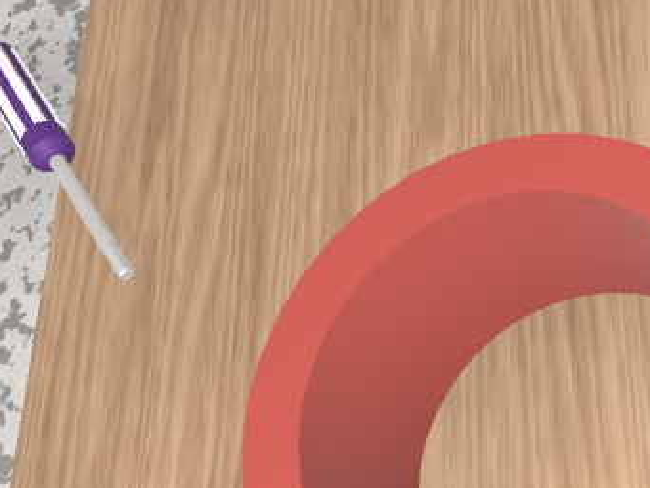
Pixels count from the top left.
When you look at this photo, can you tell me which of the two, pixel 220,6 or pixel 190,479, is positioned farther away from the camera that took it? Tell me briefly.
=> I'd go with pixel 220,6.
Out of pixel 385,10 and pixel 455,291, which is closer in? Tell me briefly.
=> Pixel 455,291, it seems.
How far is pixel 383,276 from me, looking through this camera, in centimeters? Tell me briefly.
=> The depth is 21.4 cm.
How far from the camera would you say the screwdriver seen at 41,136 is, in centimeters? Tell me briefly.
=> I'd say 32.5 cm.
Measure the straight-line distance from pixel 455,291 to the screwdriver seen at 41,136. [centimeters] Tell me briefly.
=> 14.2 cm or so.
